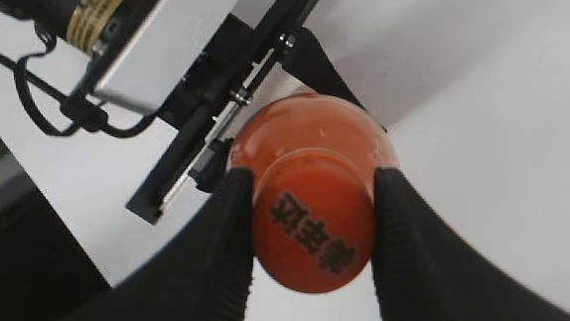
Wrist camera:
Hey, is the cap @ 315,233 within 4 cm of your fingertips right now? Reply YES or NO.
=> YES
